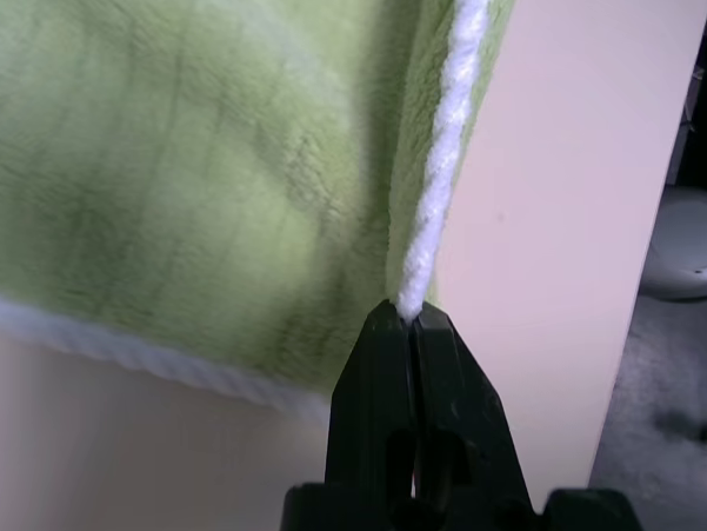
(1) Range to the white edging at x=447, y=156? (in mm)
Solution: 109mm
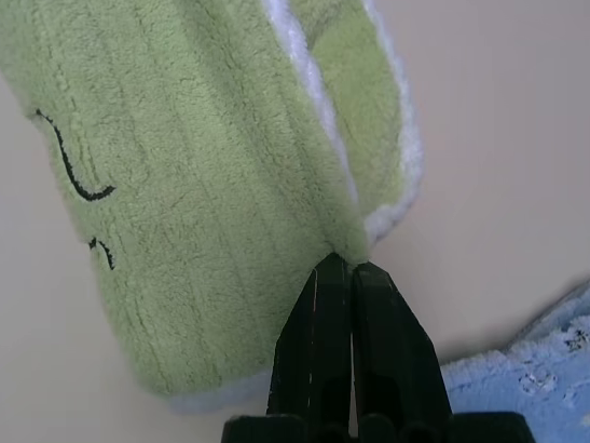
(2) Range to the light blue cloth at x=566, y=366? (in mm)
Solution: 140mm
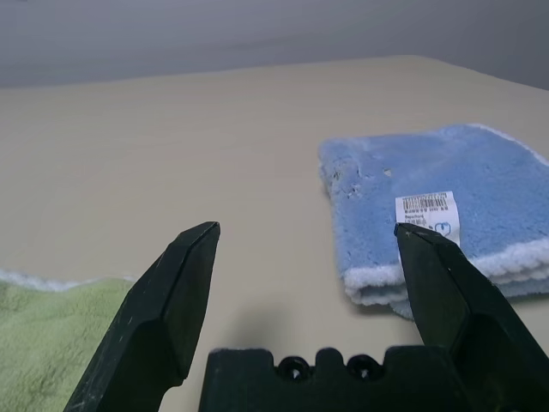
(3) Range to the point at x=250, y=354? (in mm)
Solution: 65mm
